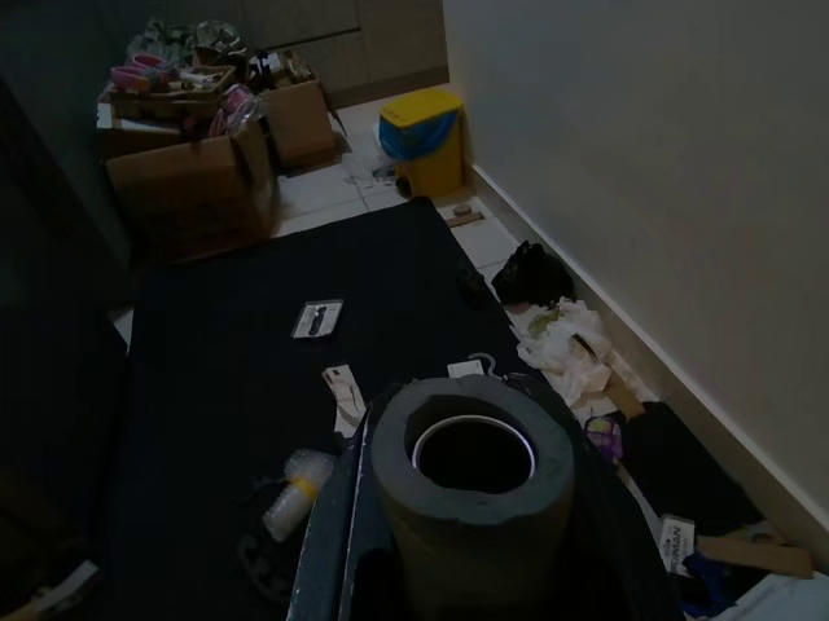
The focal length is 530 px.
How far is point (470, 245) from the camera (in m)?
1.45
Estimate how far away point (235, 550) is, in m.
0.86
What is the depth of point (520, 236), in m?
1.40
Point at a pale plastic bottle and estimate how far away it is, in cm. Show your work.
Position in the image: (308, 468)
Edges: (271, 534), (317, 452)
Span in the image = sqrt((317 - 271)**2 + (534 - 452)**2) = 94 px
Actual span ~ 14.9 cm
Depth = focal length * actual span / span in the image = 530 * 14.9 / 94 = 84.0 cm
